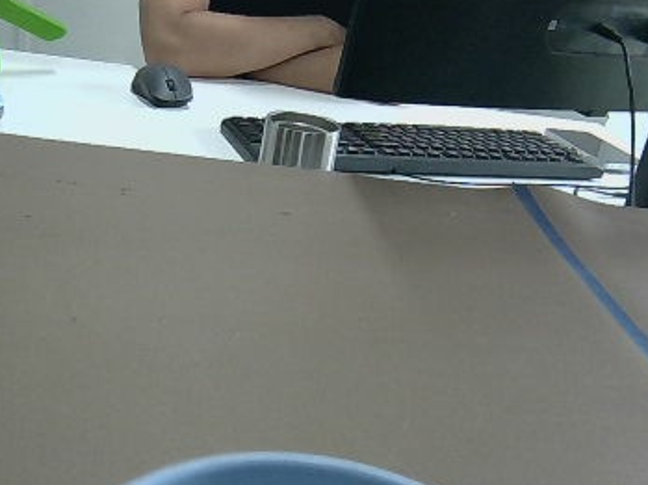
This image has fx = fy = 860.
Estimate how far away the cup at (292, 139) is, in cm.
65.1
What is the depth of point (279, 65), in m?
1.25
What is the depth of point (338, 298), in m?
0.44
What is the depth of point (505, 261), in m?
0.51
